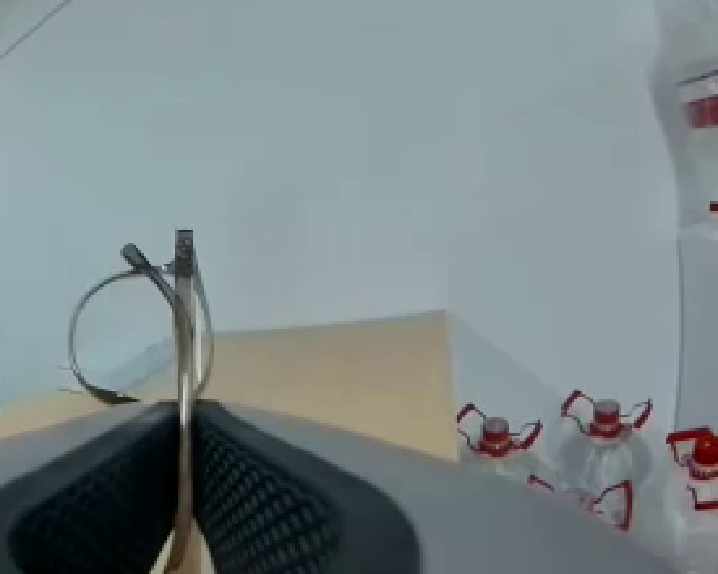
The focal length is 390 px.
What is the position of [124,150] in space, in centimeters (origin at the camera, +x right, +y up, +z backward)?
(-77.0, 45.9, -110.3)

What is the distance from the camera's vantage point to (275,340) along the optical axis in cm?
106.1

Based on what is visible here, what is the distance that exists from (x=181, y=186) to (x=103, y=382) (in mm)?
646

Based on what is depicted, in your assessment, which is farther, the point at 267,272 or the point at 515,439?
the point at 267,272

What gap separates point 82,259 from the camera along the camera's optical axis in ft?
4.080

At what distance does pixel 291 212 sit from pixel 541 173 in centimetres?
64.1

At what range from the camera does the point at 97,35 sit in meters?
1.004

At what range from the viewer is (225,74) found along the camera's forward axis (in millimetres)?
996

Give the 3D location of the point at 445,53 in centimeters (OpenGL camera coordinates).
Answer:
(24.7, 55.4, -91.6)

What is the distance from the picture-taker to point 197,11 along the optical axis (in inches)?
37.48

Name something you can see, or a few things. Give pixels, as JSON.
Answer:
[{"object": "glasses", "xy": [150, 311]}]

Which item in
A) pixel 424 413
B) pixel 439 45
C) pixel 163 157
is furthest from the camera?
pixel 163 157

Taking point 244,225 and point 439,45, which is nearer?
point 439,45

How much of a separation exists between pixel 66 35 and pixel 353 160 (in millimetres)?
1240

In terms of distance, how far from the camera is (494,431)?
0.966 m

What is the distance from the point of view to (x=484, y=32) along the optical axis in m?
0.891

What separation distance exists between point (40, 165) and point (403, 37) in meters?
1.445

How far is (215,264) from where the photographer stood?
115.3 cm
